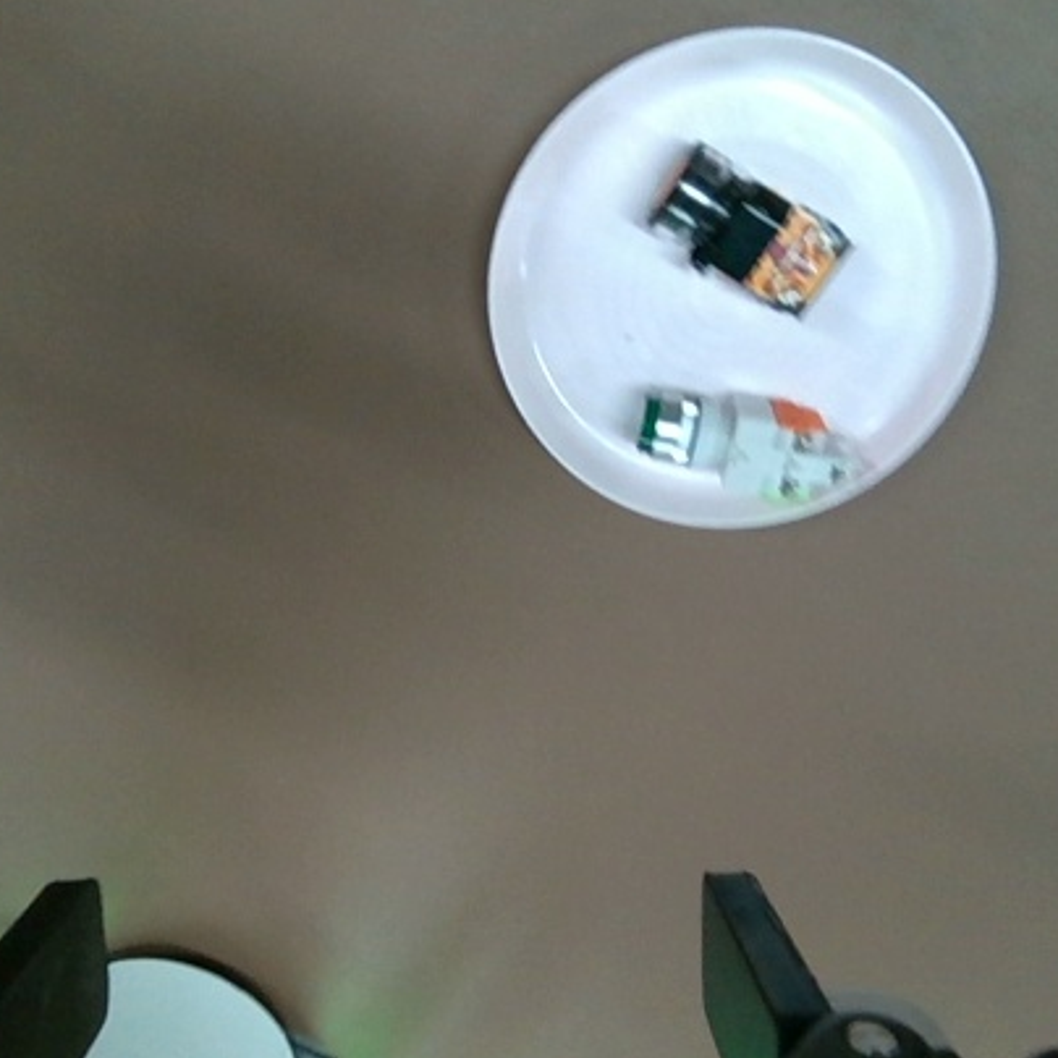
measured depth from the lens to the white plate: 15.7 in
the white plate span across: 7.3 in
